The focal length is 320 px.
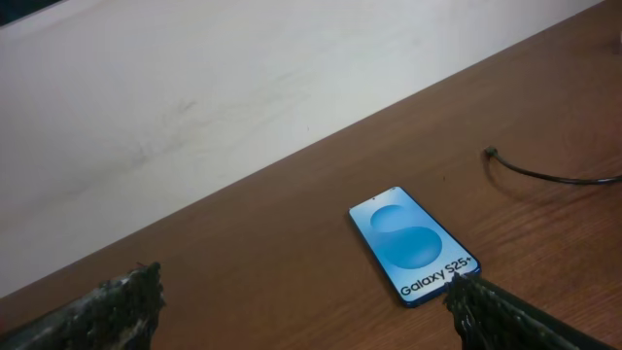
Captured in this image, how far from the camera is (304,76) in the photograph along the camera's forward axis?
0.59 m

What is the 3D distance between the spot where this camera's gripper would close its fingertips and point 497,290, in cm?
5.1

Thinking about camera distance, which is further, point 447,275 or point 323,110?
point 323,110

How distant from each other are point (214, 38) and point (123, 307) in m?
0.54

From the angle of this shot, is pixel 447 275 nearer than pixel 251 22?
Yes

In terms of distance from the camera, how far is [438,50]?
636 millimetres

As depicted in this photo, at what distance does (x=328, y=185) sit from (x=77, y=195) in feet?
1.52

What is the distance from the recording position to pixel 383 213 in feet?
1.22

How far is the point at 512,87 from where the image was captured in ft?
1.70

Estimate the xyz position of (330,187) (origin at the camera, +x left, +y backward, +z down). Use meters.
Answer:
(-0.029, -0.480, 0.017)

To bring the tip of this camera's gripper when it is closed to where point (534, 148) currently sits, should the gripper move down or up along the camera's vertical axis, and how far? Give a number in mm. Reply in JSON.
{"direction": "up", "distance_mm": 67}

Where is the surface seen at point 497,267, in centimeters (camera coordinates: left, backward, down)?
(-15.9, -26.8, 7.9)

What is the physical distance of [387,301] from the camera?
28.2 centimetres

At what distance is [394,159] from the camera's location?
47.5cm

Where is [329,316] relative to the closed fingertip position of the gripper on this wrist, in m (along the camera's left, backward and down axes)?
(-0.018, -0.197, 0.097)

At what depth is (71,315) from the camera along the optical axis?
0.06 metres

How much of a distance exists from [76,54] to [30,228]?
13.18 inches

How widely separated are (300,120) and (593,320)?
19.93 inches

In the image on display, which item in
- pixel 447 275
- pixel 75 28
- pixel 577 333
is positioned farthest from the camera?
pixel 75 28

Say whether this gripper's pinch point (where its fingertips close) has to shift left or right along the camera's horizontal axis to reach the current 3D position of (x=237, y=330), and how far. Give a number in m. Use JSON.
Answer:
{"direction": "left", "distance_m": 0.075}

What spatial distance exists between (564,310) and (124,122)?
0.63m

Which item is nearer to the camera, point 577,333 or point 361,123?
point 577,333

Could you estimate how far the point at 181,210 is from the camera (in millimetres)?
627

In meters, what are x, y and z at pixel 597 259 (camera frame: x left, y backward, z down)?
(-0.222, -0.243, 0.065)

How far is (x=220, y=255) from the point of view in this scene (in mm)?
446

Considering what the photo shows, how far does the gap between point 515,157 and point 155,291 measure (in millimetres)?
410

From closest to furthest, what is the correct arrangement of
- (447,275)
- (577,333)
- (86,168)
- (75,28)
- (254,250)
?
(577,333) < (447,275) < (254,250) < (75,28) < (86,168)
